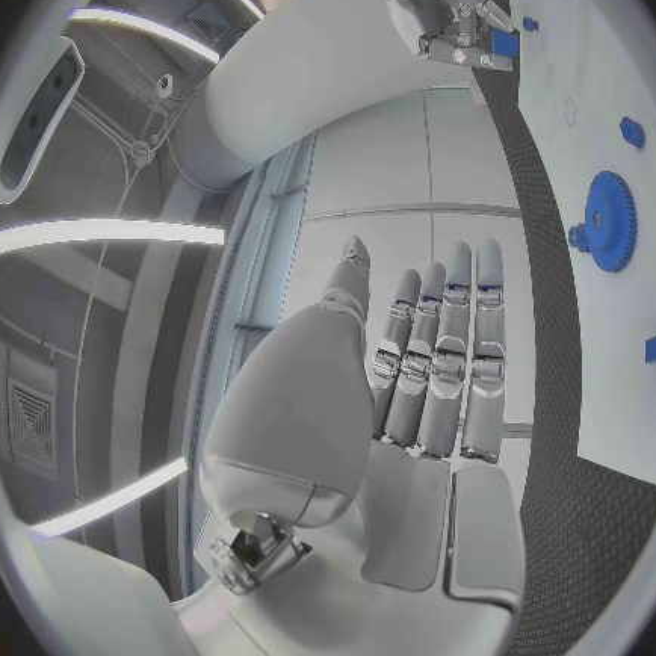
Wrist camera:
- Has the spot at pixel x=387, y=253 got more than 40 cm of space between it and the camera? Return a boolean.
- true
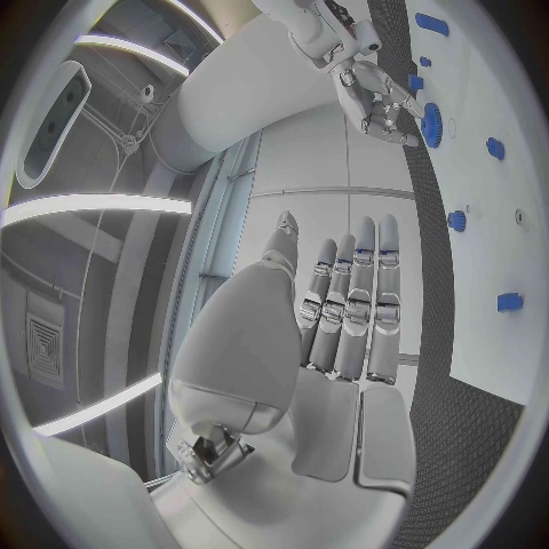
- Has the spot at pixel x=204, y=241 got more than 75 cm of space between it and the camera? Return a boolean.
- true
